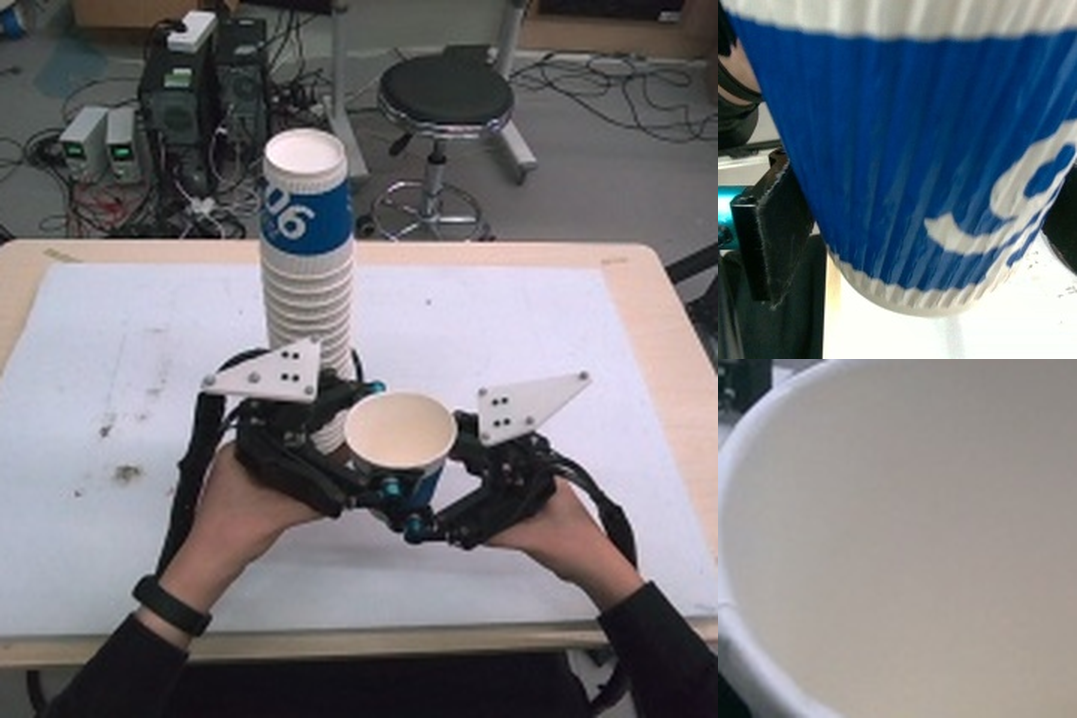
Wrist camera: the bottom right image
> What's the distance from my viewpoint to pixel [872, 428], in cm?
Around 9.7 centimetres.
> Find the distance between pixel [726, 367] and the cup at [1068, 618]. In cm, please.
Around 191.8 centimetres.
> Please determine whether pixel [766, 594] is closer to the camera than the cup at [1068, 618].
Yes.
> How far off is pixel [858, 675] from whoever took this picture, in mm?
Around 106 millimetres.
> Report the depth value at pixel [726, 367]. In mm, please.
Around 1924 millimetres.
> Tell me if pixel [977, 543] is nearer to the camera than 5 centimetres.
No.
